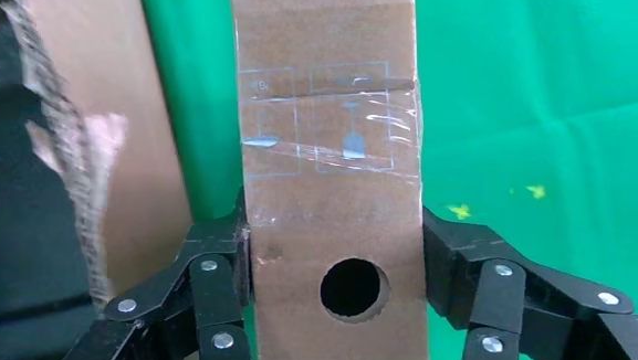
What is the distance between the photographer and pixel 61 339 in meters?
0.393

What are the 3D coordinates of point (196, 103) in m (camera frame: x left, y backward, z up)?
(0.092, -0.358, 0.058)

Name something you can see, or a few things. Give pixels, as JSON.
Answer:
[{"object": "taped cardboard box", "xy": [332, 146]}]

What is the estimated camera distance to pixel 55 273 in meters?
0.405

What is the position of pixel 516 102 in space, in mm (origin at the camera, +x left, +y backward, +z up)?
(-154, -385, 61)

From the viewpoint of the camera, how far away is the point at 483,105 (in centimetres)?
38.3

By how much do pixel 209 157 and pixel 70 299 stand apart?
185 millimetres

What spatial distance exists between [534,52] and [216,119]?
0.250 metres

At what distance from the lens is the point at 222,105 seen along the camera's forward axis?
1.183 feet

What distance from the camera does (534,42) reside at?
1.248 ft

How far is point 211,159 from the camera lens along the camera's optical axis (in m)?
0.365

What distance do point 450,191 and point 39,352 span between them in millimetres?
370

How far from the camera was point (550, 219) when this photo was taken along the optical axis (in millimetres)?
400

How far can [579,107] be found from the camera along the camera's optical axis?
15.36 inches

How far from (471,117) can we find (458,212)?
2.98 inches
